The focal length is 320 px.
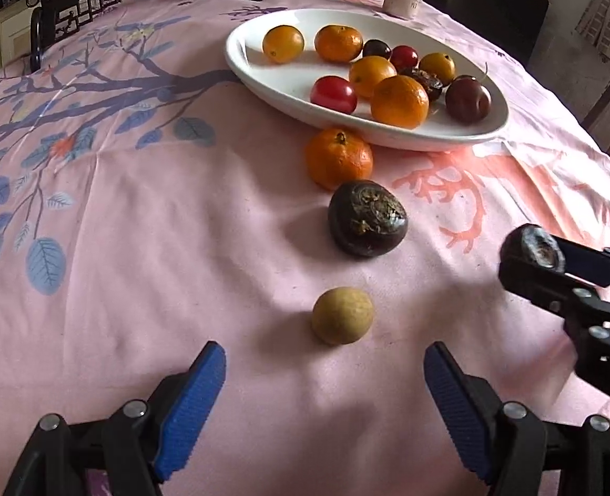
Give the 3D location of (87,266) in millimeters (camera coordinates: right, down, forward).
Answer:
(-113, 8, 140)

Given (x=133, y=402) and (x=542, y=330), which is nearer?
(x=133, y=402)

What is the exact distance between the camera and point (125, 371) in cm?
11.6

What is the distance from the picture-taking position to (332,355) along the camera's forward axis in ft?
0.431

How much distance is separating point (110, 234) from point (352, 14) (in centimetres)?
34.7

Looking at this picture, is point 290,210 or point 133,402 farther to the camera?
point 290,210

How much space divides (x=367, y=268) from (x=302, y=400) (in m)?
0.072

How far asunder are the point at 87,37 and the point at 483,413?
22.73 inches

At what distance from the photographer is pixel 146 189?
17.0 centimetres

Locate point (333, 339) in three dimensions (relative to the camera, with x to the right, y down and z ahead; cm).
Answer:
(1.1, 3.7, 12.6)

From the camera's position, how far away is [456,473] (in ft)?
0.334

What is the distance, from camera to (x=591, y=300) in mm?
86

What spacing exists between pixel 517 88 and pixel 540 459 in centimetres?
46.2

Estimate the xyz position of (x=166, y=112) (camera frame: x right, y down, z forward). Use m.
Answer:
(-0.105, -0.102, 0.213)

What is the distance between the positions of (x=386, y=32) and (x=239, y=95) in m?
0.213

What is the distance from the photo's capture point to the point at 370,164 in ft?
0.574

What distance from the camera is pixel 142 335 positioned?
0.414 feet

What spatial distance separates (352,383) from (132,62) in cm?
35.2

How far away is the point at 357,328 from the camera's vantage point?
123mm

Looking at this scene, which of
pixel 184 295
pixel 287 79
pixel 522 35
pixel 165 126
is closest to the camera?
pixel 184 295

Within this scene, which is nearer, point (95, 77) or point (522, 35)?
point (95, 77)

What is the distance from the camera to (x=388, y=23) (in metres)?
0.308

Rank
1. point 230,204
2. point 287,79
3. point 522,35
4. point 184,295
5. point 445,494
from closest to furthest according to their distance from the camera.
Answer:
point 445,494 → point 184,295 → point 230,204 → point 287,79 → point 522,35
